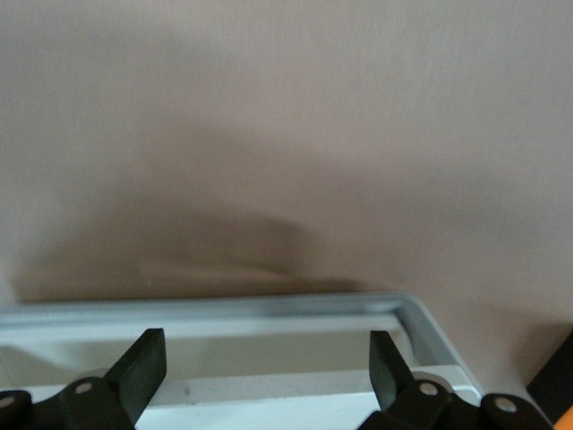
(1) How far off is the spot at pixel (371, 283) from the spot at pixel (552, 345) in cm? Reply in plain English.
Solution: Looks like 16.8 cm.
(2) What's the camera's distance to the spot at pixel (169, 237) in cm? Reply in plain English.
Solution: About 21.0 cm from the camera.
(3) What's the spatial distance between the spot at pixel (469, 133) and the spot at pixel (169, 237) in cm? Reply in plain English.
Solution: It's about 18.4 cm.
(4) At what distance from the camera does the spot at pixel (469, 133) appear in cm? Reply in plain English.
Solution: It's 19.2 cm away.
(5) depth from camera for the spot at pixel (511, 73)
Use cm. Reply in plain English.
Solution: Approximately 18.0 cm.
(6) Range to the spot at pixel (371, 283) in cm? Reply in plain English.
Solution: Somewhere near 23.5 cm.
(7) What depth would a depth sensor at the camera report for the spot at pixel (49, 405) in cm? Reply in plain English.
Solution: 10.5 cm, roughly.
